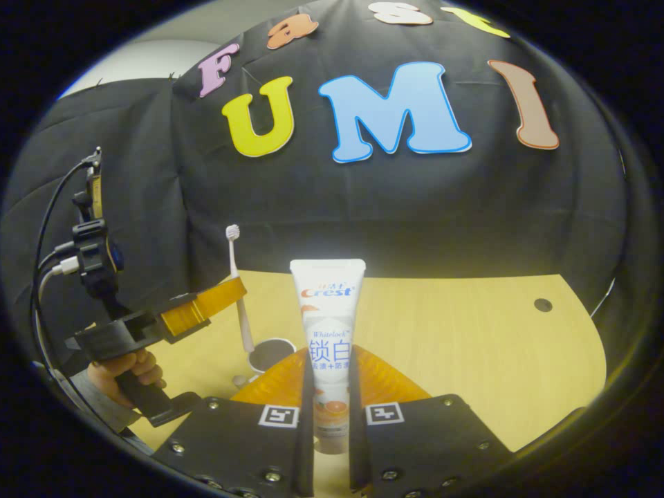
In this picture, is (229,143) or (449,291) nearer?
(449,291)

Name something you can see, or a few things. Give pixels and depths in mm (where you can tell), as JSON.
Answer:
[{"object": "light wooden desk", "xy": [474, 346], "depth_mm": 291}, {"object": "toothbrush", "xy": [234, 252]}, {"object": "white toothpaste tube", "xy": [329, 305], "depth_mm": 114}, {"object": "black cloth wall", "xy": [404, 207], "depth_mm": 504}]

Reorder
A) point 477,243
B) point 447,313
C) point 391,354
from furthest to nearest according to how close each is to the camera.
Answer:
point 477,243 → point 447,313 → point 391,354

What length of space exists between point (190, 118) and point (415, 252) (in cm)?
107.3

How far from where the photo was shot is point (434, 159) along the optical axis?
0.417 meters

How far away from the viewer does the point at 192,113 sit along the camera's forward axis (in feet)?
2.135

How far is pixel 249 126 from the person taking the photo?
1.966ft

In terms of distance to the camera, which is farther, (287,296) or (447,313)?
(287,296)

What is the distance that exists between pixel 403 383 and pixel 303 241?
0.615 metres

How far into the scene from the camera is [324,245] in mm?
654

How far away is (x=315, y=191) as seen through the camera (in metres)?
0.600

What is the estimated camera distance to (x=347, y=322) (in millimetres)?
114

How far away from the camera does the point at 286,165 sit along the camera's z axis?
1.984ft

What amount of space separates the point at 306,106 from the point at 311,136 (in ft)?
0.366

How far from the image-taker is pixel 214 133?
0.656m

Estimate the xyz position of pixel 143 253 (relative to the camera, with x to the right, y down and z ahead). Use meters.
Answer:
(-0.808, 0.014, 0.702)

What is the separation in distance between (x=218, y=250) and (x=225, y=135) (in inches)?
20.71

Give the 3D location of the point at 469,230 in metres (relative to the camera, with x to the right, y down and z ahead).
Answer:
(0.319, -0.051, 0.447)
